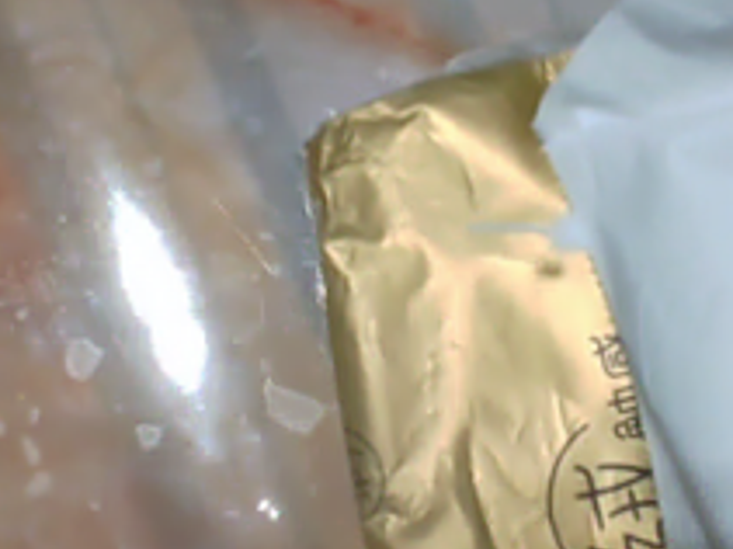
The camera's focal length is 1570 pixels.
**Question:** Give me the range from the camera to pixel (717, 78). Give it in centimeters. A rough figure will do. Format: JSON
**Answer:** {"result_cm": 26}

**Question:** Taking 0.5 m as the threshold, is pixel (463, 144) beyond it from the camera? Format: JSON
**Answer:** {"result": false}

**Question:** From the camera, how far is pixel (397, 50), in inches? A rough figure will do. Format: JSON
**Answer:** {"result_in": 13}

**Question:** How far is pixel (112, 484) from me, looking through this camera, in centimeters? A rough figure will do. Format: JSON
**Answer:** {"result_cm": 32}

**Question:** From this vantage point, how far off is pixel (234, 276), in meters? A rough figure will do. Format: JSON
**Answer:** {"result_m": 0.32}

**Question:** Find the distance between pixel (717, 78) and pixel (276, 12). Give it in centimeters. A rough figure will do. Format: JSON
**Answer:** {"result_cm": 10}

